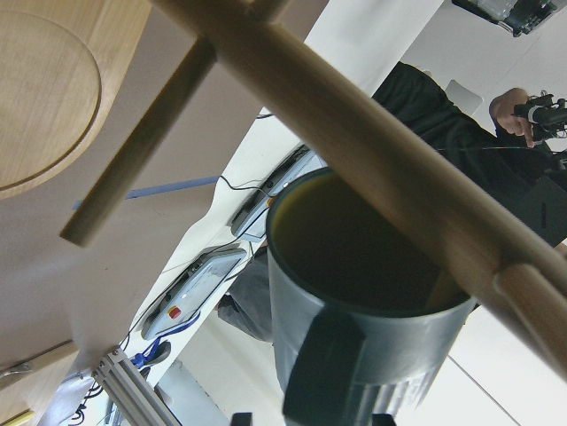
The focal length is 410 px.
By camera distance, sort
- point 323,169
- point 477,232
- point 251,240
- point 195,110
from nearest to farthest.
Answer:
point 477,232 → point 323,169 → point 195,110 → point 251,240

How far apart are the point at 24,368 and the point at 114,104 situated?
0.36 metres

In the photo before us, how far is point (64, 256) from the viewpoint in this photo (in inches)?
15.13

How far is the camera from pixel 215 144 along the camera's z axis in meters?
0.44

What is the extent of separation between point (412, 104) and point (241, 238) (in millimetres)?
692

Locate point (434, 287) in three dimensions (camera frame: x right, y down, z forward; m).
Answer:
(0.049, 0.023, 0.133)

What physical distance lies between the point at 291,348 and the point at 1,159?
216mm

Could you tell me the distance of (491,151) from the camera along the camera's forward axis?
4.259ft

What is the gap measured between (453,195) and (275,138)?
0.73m

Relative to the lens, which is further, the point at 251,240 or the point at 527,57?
the point at 527,57

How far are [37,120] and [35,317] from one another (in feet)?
0.87

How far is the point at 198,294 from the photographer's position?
1106 millimetres

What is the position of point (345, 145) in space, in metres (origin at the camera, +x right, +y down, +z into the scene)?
(0.019, -0.021, 0.125)

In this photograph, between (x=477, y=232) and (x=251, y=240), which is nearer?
(x=477, y=232)

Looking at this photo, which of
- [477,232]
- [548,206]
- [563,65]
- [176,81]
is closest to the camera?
[477,232]

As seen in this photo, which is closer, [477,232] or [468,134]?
[477,232]

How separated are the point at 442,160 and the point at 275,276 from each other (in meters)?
0.07

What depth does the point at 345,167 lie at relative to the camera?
12.8 centimetres

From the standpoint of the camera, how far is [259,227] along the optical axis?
3.521 ft

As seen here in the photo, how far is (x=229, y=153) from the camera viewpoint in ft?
1.58

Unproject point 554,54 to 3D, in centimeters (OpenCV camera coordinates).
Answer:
(124.8, -74.2, 189.1)

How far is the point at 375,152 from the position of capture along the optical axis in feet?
0.40

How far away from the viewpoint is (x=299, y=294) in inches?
5.19
